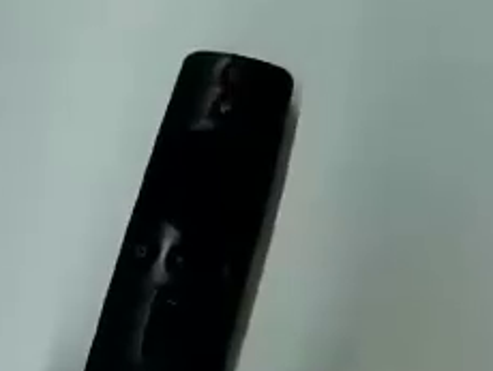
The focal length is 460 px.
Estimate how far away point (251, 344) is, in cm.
13.1
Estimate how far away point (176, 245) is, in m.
0.127
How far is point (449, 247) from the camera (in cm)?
13.4
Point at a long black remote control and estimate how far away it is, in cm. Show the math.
Pixel: (172, 303)
Edge pixels: (115, 274), (240, 312)
Apparent size = √((240 − 115)² + (312 − 274)²) = 131 px
Actual size ≈ 3.7 cm
Distance = focal length × actual size / apparent size = 460 × 3.7 / 131 = 13.0 cm
